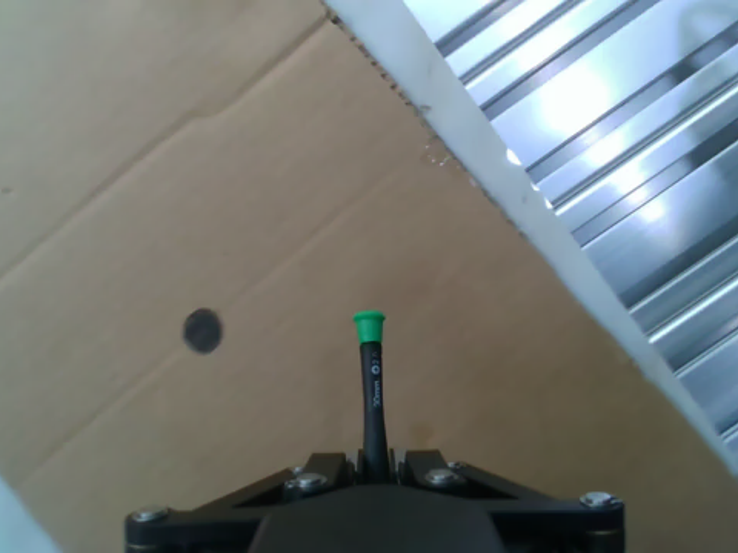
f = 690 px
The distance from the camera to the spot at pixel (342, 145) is 34.9 centimetres.
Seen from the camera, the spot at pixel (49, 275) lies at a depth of 36.0 centimetres.
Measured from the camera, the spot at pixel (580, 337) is 34.3 centimetres away.
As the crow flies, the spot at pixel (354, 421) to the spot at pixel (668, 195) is 19.5 centimetres.
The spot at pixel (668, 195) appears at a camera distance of 34.7 centimetres.
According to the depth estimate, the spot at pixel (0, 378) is 36.4 centimetres from the camera.
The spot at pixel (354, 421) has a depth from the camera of 34.9 centimetres.
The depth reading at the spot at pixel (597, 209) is 34.9 centimetres.
